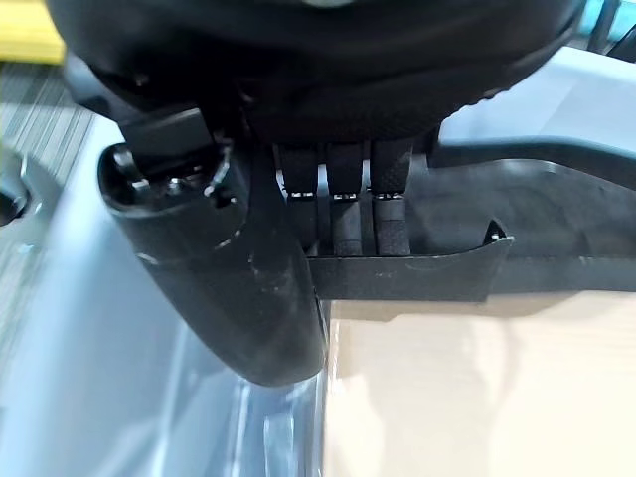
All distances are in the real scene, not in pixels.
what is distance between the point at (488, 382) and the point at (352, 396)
9.6 cm
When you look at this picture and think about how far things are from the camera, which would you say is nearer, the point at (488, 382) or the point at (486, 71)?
The point at (486, 71)
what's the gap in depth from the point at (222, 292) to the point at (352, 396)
13.4 cm
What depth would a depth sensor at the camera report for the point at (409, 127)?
6.5 cm
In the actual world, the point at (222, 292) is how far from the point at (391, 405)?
17.9 cm
